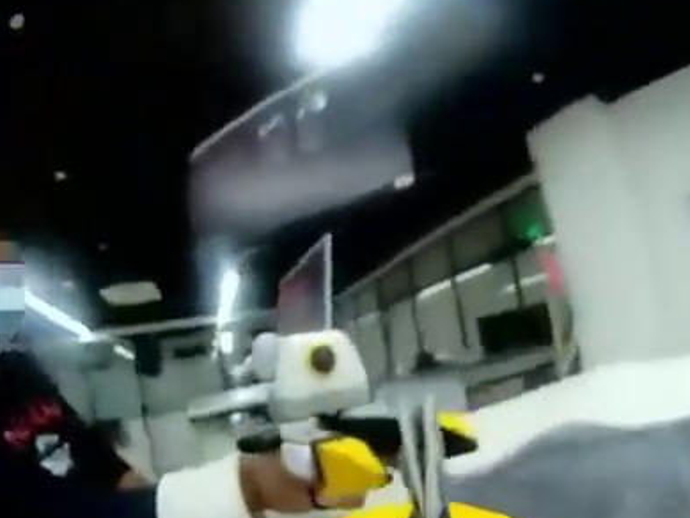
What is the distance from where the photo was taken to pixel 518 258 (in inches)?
140.39

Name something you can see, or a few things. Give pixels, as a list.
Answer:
- towel [607, 497]

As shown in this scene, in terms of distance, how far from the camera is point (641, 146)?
6.537ft

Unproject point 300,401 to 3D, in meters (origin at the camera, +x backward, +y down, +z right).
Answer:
(-0.271, 0.106, -0.036)

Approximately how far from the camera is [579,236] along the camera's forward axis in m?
2.313

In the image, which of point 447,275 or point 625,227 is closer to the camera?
point 625,227

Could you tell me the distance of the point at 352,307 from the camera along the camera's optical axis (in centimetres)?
633.1

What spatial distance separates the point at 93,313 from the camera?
391.0cm

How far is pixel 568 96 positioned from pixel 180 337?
472.2cm

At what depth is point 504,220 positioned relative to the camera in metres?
3.738

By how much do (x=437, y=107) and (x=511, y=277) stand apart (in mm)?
1950

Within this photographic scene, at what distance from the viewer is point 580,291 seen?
227.3 centimetres

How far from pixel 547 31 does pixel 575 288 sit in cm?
186.4

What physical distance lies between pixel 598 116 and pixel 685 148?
2.242 ft

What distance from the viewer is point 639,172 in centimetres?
200.8

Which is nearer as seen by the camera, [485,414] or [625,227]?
[485,414]

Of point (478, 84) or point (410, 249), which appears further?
point (410, 249)

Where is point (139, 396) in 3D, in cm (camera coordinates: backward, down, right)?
(-374.0, 143.0, -248.6)
